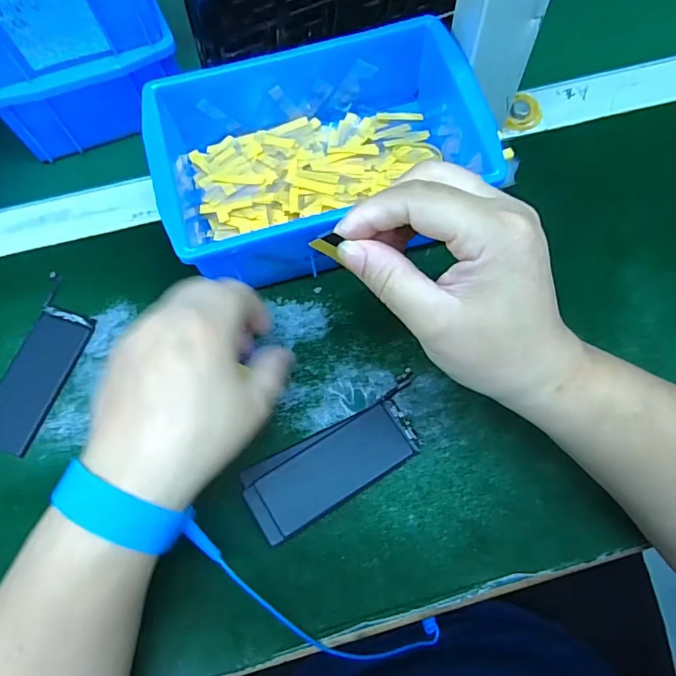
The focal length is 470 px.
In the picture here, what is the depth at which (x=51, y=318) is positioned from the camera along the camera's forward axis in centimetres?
32.7

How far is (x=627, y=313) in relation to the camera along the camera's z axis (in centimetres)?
31.3

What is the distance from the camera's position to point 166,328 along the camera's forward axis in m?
0.222

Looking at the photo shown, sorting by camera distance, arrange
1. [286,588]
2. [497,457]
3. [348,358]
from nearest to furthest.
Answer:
[286,588] < [497,457] < [348,358]

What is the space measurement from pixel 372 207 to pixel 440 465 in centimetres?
15.9

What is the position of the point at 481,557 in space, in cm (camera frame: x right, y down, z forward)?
(8.1, 12.4, 25.4)

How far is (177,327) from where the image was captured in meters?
0.221

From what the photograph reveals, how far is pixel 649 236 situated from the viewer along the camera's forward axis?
34.0cm

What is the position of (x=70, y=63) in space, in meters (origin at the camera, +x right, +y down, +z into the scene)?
(-0.172, -0.175, 0.333)

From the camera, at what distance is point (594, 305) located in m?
0.315

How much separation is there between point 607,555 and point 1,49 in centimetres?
46.6

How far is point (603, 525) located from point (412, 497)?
0.111 meters

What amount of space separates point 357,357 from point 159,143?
0.176 metres

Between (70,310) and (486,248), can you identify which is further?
(70,310)

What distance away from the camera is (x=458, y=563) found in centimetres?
25.3

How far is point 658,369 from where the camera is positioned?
30.1 centimetres

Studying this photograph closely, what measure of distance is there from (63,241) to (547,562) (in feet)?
1.242

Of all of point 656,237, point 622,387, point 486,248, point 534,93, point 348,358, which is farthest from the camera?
point 534,93

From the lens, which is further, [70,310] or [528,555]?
[70,310]

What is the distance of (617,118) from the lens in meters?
0.382

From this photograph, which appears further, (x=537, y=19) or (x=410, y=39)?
(x=410, y=39)

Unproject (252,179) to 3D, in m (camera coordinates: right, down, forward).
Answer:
(-0.057, -0.106, 0.337)

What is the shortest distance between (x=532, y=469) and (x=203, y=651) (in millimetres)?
212
